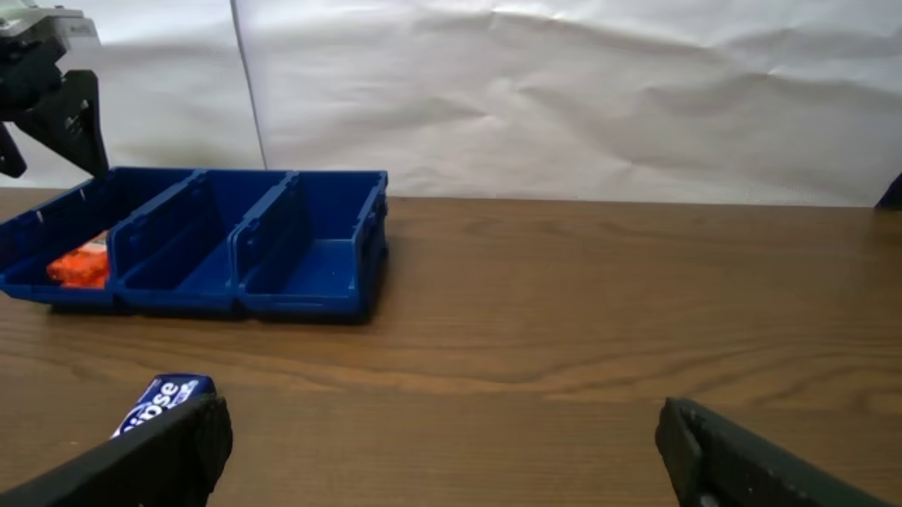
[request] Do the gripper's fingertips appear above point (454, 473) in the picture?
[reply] Yes.
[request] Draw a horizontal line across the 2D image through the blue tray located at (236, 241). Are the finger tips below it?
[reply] Yes.
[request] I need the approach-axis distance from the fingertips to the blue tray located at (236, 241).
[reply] Approx. 0.243 m.
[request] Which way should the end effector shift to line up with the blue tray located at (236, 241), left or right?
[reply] That's left.
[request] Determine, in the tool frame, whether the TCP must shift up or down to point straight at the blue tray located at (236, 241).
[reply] Move the gripper down.
